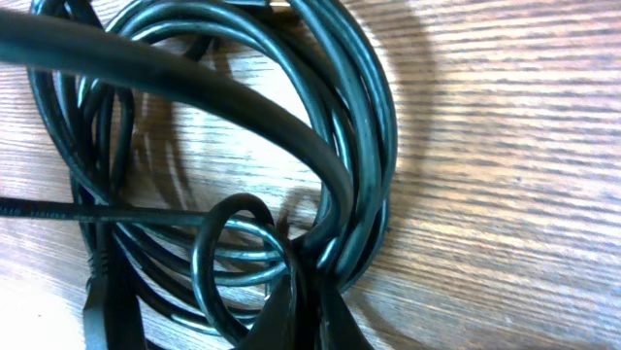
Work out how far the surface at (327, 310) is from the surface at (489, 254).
53 mm

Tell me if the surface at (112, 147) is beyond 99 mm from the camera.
yes

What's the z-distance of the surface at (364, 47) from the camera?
81 mm

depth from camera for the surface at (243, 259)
114 mm

